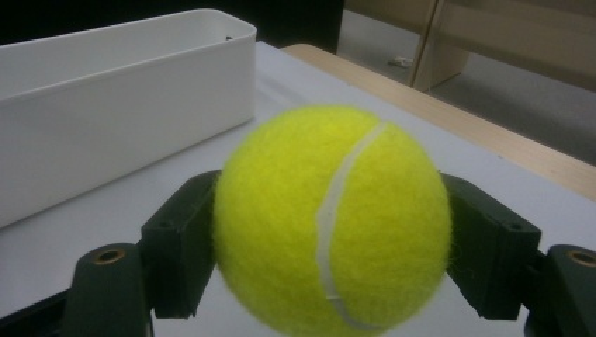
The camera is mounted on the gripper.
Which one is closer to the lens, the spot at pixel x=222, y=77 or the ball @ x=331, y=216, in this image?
The ball @ x=331, y=216
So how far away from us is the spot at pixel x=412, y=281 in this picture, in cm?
7.1 centimetres
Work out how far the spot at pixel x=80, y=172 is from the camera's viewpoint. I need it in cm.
23.5 centimetres
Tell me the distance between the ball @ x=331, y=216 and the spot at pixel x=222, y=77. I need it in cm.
24.5 centimetres
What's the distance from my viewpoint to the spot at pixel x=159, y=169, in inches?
10.9 inches
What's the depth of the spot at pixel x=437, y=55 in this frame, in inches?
64.1 inches
